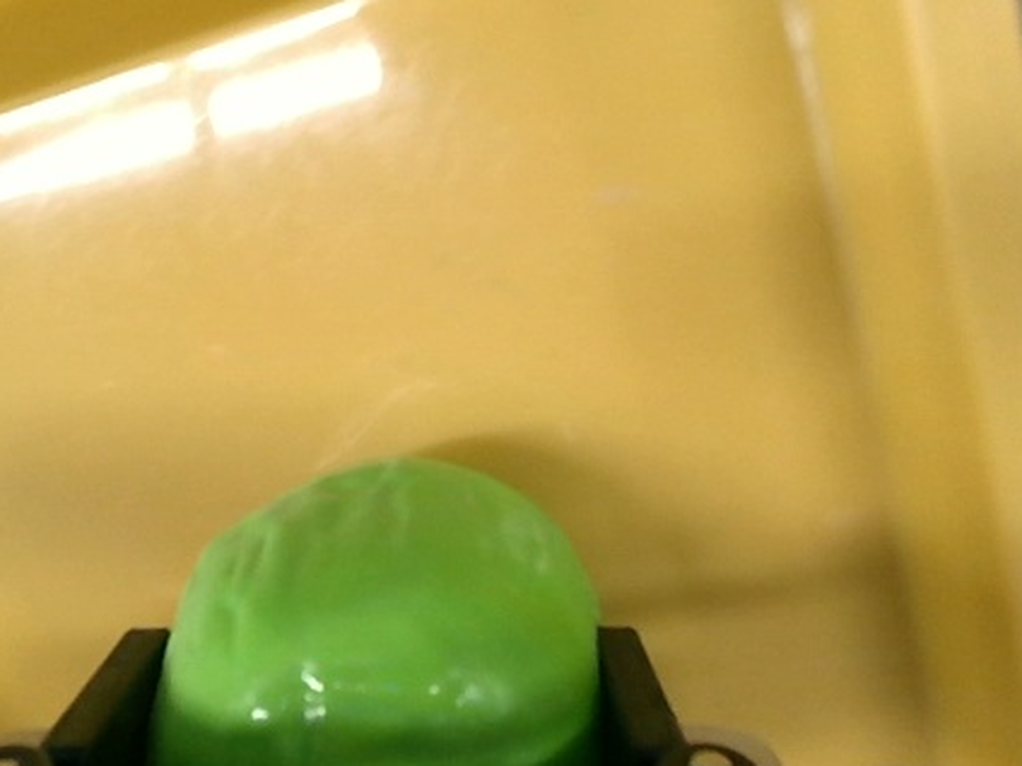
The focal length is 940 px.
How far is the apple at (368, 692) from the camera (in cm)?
13.0
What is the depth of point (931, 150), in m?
0.132
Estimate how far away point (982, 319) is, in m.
0.134
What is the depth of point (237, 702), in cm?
12.1
